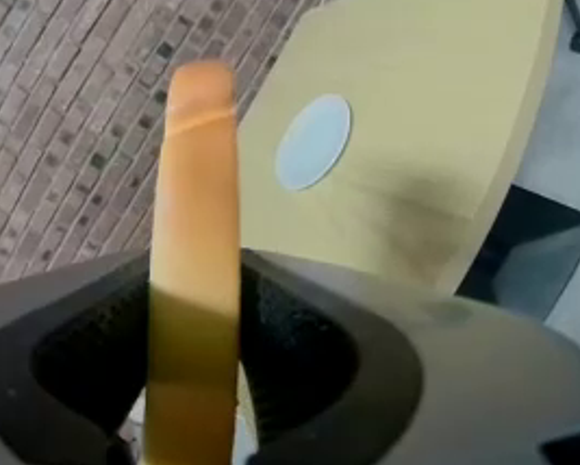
How far does the round white plate seen at <311, 142> lie from the point of view of this shot? Answer: 49.7 centimeters
Check whether the surface at <300, 38> lies at a greater depth than the surface at <203, 103>. (Y/N) Answer: Y
Work out how much farther the surface at <153, 127> lies from the camera than the surface at <311, 224> does. Answer: 41.8 centimeters
From the surface at <203, 103>, how far is the surface at <153, 127>? Answer: 88.3 centimeters
Seen from the camera, which is farther off, the surface at <333, 172> or the surface at <216, 283>? Answer: the surface at <333, 172>
Tell me the distance from the viewpoint to the surface at <18, 103>. Answer: 66.4 centimeters
